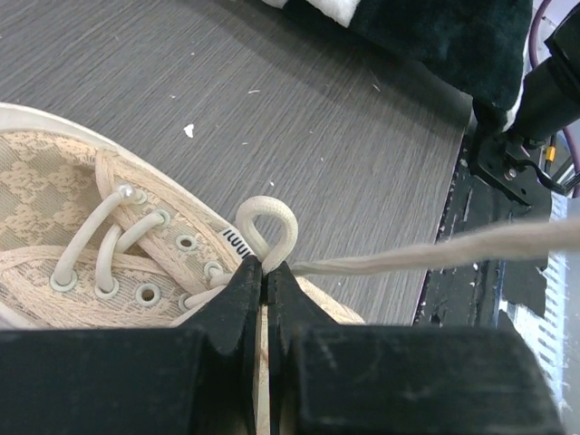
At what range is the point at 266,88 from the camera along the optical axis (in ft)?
0.96

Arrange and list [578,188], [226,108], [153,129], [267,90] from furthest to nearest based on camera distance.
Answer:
[578,188] > [267,90] > [226,108] > [153,129]

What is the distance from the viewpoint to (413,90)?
0.38m

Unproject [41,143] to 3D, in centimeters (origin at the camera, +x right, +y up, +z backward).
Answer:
(-10.3, 3.1, -15.6)

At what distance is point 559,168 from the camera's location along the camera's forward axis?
0.43m

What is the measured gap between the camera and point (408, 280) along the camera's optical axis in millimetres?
275

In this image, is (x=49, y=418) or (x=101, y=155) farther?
(x=101, y=155)

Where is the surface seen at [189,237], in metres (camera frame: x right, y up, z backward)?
(-0.042, -0.008, -0.160)

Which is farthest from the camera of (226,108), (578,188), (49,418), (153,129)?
(578,188)

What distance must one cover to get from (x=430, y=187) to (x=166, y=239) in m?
0.24

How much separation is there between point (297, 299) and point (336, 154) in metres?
0.21

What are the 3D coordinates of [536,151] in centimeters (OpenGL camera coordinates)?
(24.8, 6.6, -40.5)

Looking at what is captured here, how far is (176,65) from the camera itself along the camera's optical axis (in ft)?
0.87

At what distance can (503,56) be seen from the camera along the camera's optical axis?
304mm

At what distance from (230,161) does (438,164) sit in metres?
0.19

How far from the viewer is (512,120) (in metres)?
0.35

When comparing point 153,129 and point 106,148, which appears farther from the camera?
point 153,129

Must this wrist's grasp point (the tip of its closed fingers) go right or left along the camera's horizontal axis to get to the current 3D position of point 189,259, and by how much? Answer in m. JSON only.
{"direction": "left", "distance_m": 0.030}

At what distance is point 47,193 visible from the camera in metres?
0.16

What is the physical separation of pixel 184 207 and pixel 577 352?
0.33 meters

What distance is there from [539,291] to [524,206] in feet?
0.28

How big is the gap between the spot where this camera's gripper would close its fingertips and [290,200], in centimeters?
11.5

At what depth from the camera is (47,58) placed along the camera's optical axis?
0.23 m

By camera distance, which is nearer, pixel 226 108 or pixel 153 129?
pixel 153 129

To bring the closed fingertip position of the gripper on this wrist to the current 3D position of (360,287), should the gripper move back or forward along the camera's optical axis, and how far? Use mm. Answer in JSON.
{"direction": "forward", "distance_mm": 106}

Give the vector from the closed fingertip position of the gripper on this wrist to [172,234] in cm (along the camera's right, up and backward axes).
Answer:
(-3.8, 1.2, -0.9)

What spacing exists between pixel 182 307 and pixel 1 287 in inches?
2.47
